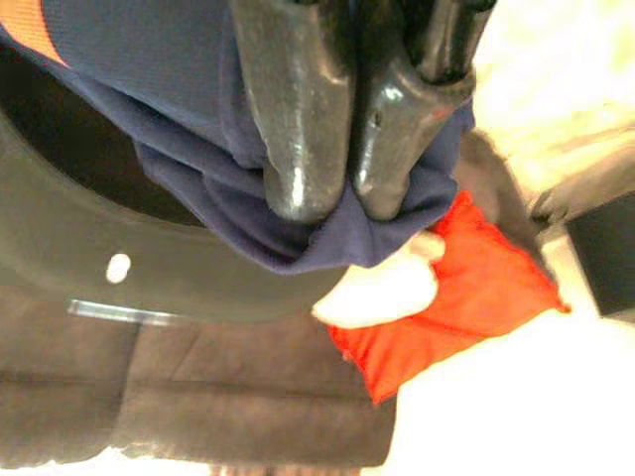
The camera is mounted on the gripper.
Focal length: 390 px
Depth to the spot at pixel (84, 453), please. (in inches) 30.3 inches.
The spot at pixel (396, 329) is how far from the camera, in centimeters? 91.2 centimeters.
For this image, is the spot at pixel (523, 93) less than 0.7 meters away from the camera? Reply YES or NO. NO.
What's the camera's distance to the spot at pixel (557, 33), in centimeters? 86.7 centimeters.
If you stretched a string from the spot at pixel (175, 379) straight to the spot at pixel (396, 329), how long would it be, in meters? 0.505 meters.
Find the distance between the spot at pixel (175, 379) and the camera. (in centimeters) 85.7 centimeters.
